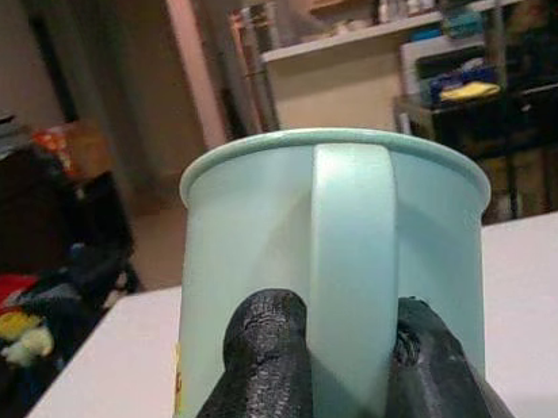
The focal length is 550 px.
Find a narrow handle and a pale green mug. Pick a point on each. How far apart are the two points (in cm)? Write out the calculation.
Narrow handle: pixel (354, 246), depth ≈ 8.3 cm
Pale green mug: pixel (351, 219), depth ≈ 8.4 cm
Offset across the image ≈ 0.4 cm
Depth offset = 8.4 − 8.3 = 0.1 cm
Distance = √(offset across the image² + depth offset²) = √(0.4² + 0.1²) = 0.4 cm
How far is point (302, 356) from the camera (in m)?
0.076
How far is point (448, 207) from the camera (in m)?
0.117
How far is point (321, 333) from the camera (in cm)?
8.1
